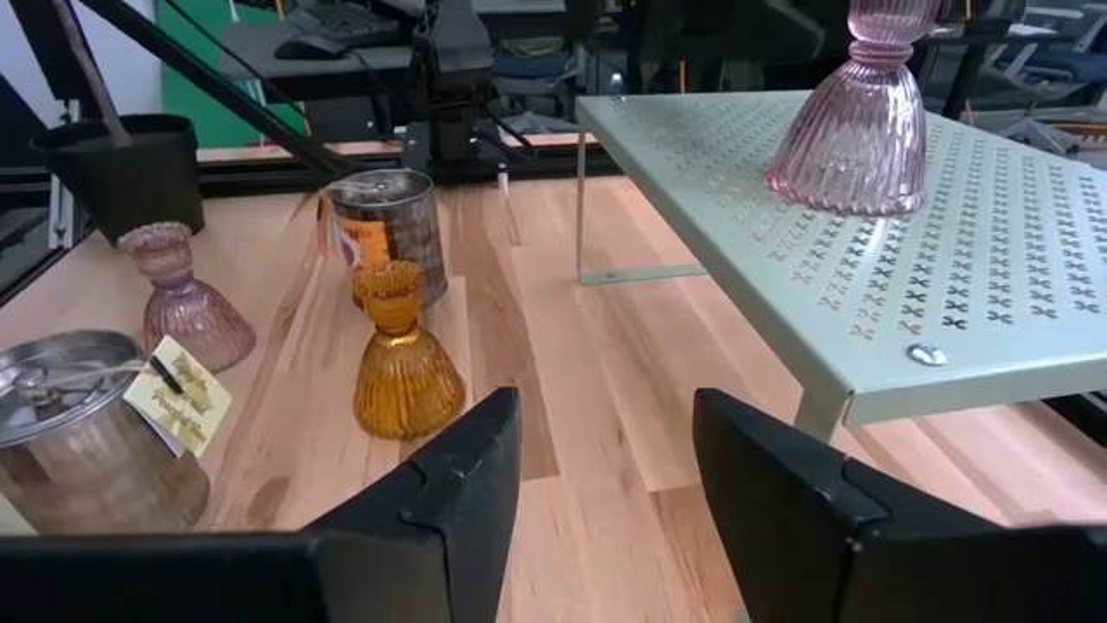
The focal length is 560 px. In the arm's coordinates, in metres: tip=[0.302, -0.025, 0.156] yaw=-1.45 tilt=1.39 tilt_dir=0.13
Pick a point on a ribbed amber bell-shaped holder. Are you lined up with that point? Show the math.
Ribbed amber bell-shaped holder: pixel (409, 397)
Spot straight below the gripper: below the picture
Error right in the picture: about -0.105 m
Error up in the picture: about 0.175 m
Picture right, in the arm's axes = (cos(yaw), sin(yaw)) = (cos(-1.45), sin(-1.45)) = (0.121, -0.993)
Picture up, in the arm's axes = (-sin(yaw), cos(yaw)) = (0.993, 0.121)
Move = error right * picture right + error up * picture up = -0.105 * (0.121, -0.993) + 0.175 * (0.993, 0.121) = (0.161, 0.125) m
New position = tip + move = (0.302, -0.025) + (0.161, 0.125) = (0.463, 0.100) m
Distance to move = sqrt(0.161^2 + 0.125^2) = 0.204 m
Lined up (within 0.02 m)? 0.204 >= 0.02, so no
